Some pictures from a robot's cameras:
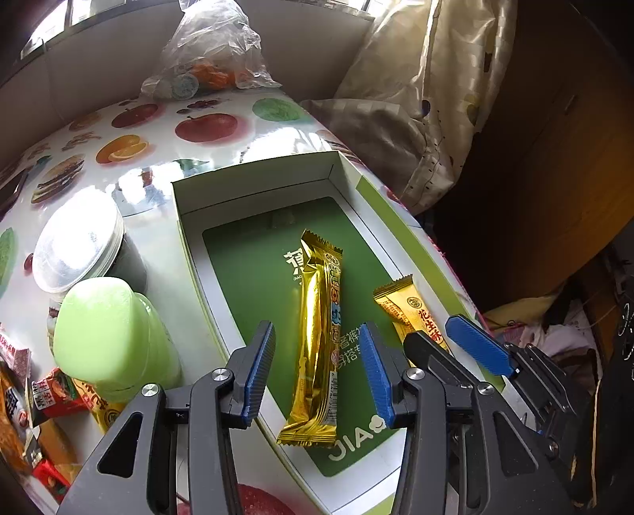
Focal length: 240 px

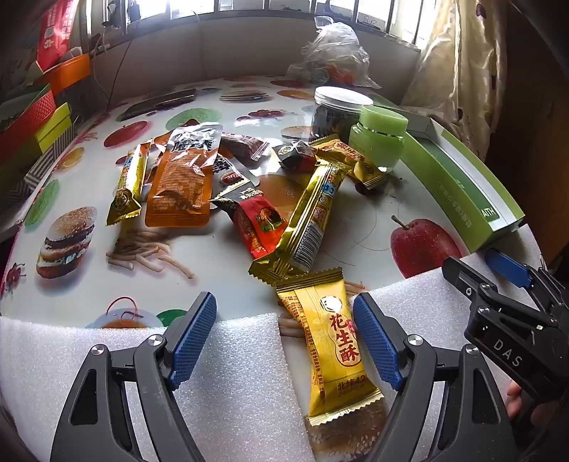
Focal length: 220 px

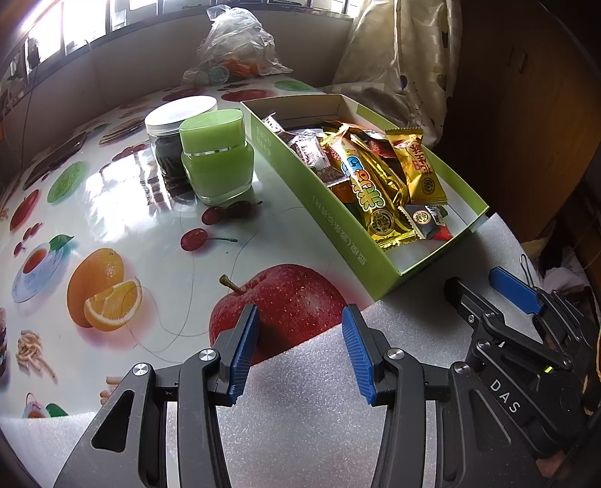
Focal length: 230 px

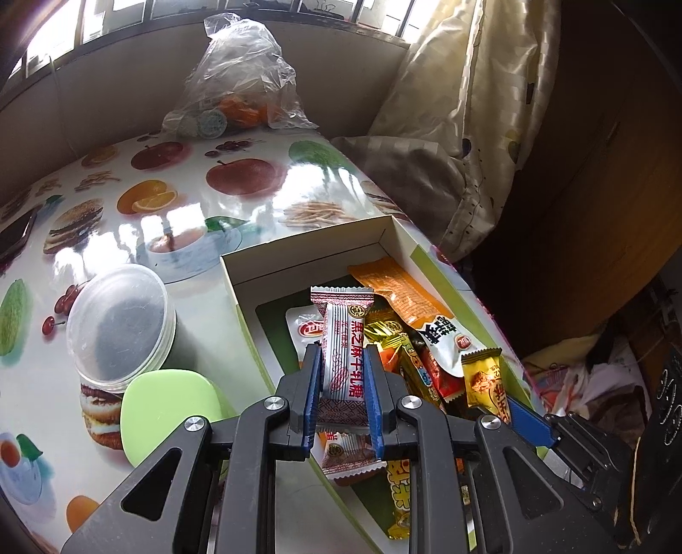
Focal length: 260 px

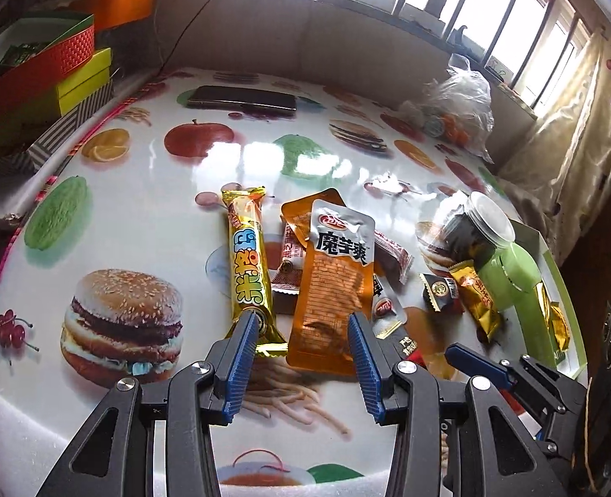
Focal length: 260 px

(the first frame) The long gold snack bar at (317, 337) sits thirteen centimetres from the camera.
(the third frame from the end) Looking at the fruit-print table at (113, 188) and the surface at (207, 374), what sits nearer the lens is the surface at (207, 374).
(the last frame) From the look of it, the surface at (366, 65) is forty-seven centimetres from the camera.
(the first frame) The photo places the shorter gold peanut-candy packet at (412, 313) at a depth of fifteen centimetres.
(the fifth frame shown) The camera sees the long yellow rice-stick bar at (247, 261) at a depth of sixteen centimetres.
